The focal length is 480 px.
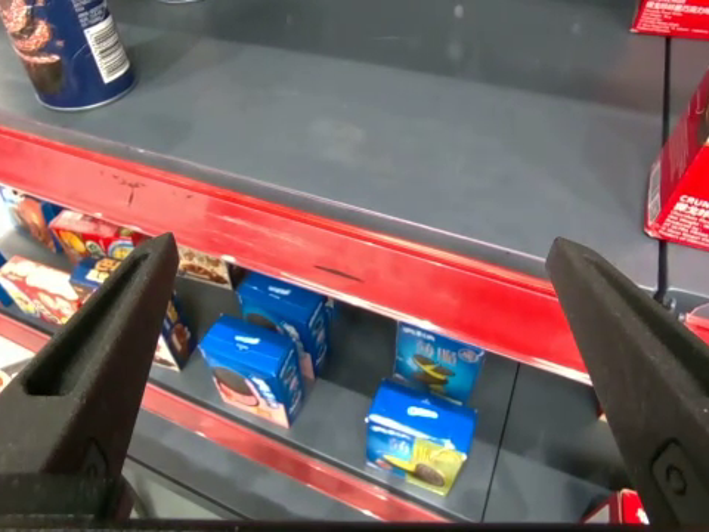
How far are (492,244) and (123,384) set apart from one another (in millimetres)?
181

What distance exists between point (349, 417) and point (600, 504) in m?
0.287

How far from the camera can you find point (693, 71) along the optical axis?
12.46 inches

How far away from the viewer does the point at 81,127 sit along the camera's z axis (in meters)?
0.306

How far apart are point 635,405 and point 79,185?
0.324 m

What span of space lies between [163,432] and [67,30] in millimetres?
561

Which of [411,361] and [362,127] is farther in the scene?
[411,361]

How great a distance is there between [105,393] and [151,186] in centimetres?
22.6

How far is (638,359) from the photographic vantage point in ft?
0.291

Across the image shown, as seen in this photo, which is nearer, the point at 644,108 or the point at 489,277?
the point at 489,277

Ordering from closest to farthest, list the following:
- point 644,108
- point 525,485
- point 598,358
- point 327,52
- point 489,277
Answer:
point 598,358 < point 489,277 < point 644,108 < point 327,52 < point 525,485

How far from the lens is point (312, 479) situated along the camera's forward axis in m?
0.612

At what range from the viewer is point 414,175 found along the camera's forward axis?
26.3cm

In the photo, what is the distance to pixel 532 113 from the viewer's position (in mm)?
294

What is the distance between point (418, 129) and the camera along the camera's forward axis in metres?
0.290

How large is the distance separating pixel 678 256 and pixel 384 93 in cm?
19.1

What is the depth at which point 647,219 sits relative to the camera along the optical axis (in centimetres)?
23.3

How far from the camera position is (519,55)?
340mm

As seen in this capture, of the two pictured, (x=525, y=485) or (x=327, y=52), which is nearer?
(x=327, y=52)

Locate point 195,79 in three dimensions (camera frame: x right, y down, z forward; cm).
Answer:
(-11.4, -13.4, 33.9)

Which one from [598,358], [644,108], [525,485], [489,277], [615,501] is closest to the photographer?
[598,358]

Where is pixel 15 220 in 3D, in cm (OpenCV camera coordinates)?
(-55.8, -7.4, 76.4)

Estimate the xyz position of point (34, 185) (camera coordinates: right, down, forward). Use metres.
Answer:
(-0.220, -0.056, 0.321)
